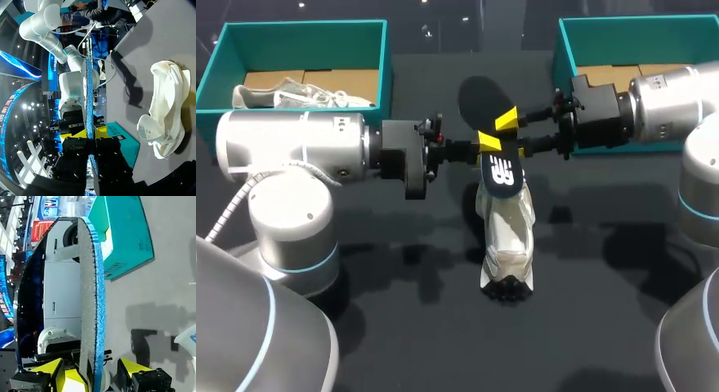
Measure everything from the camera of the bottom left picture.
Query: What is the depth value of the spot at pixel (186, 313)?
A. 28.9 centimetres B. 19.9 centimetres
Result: A
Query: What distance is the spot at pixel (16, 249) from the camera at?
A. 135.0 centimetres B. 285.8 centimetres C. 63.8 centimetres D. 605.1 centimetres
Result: D
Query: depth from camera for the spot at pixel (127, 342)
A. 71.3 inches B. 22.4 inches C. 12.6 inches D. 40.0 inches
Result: B
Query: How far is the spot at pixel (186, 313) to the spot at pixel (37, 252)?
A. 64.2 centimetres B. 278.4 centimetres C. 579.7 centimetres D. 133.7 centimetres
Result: B
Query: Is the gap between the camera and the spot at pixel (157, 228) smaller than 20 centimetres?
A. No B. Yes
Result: A
